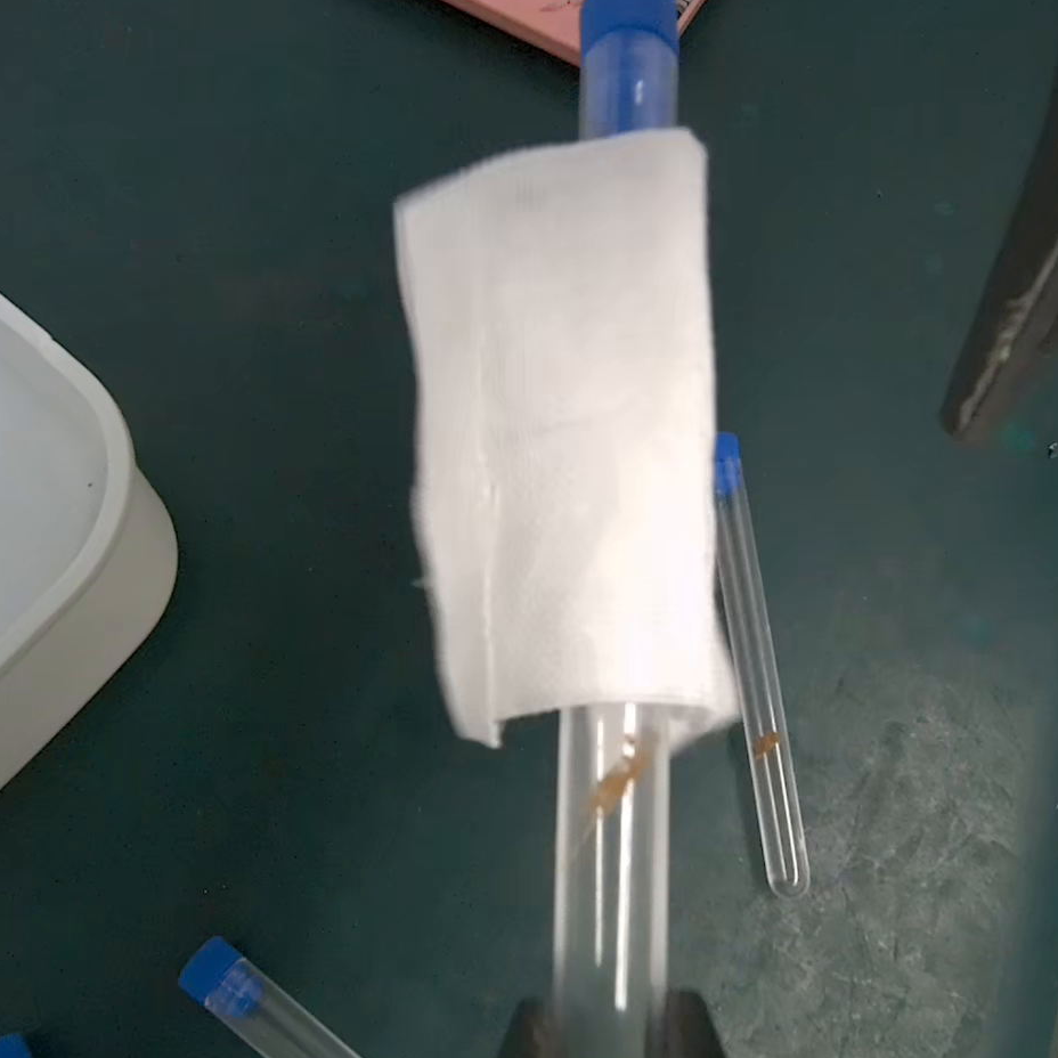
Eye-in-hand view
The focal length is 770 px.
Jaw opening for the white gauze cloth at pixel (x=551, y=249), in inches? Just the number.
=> 1.4
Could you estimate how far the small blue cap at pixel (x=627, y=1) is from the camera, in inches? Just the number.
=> 4.1
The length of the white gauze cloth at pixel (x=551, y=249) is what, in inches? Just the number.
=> 2.5
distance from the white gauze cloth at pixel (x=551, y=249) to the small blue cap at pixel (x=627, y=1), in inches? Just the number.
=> 1.5
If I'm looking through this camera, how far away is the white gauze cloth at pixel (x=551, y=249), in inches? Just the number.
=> 3.7
